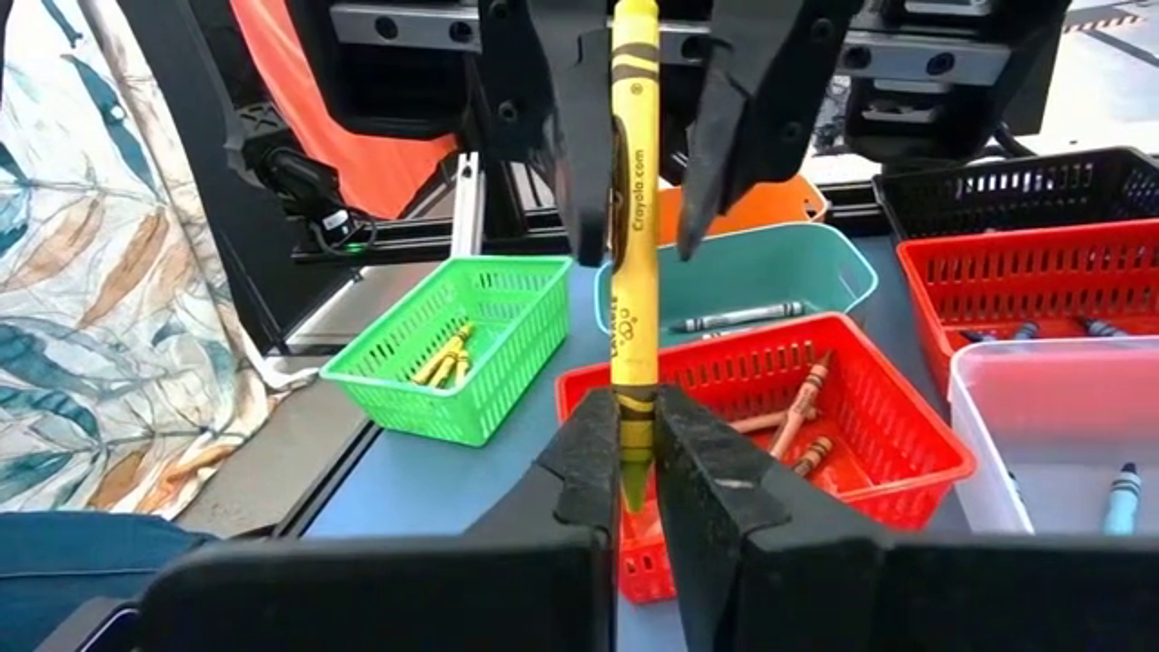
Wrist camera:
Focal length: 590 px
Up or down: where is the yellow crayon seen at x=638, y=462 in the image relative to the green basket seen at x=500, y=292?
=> down
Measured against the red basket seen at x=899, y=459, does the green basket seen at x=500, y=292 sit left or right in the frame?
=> left
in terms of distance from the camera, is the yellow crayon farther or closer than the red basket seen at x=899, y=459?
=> closer
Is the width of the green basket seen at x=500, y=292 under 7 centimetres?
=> no
